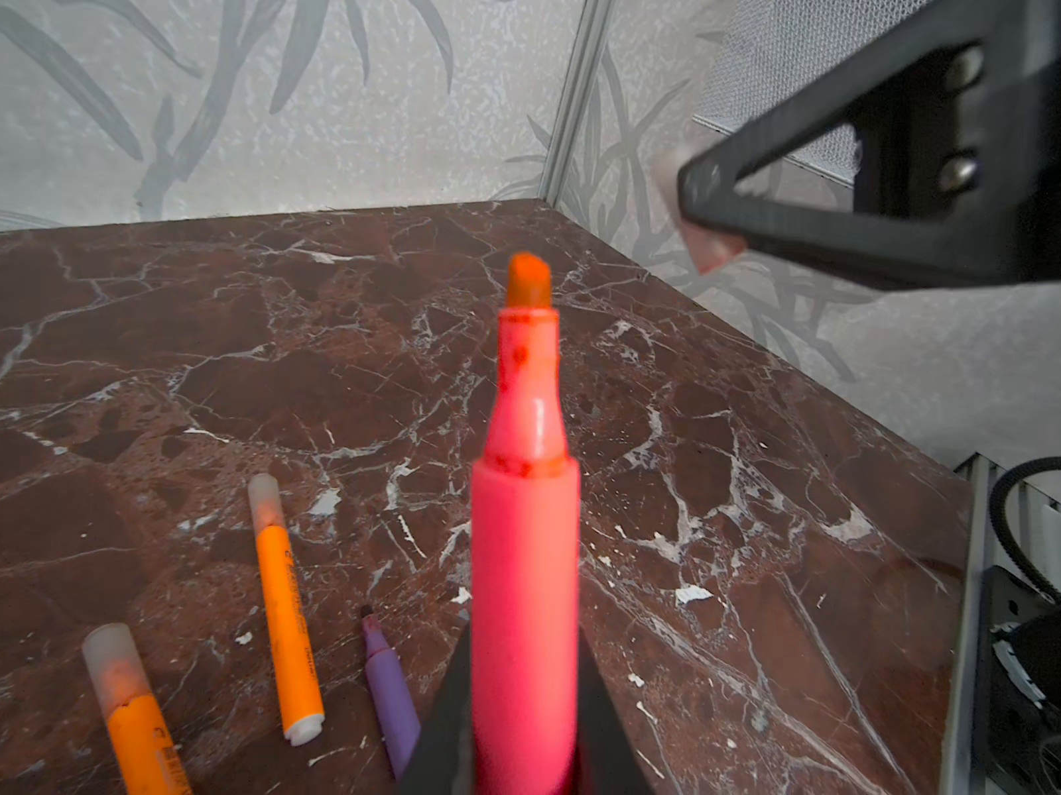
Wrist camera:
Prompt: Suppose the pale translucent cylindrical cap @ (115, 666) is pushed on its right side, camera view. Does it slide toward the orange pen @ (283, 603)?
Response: no

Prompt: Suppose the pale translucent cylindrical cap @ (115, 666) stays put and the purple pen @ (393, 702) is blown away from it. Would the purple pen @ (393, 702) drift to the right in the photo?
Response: yes

